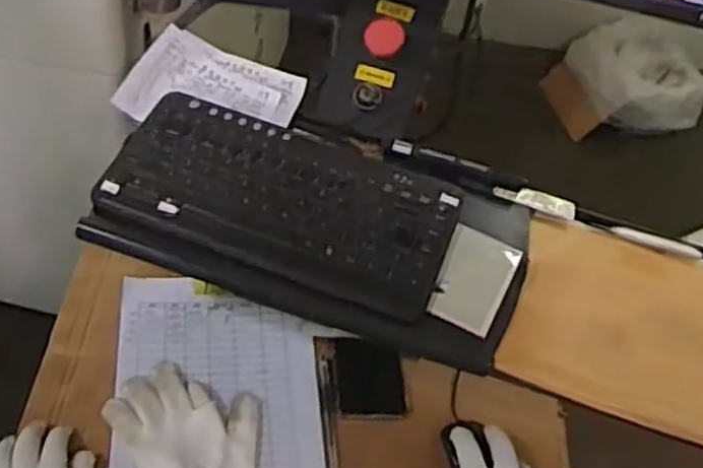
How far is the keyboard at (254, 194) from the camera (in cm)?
69.5
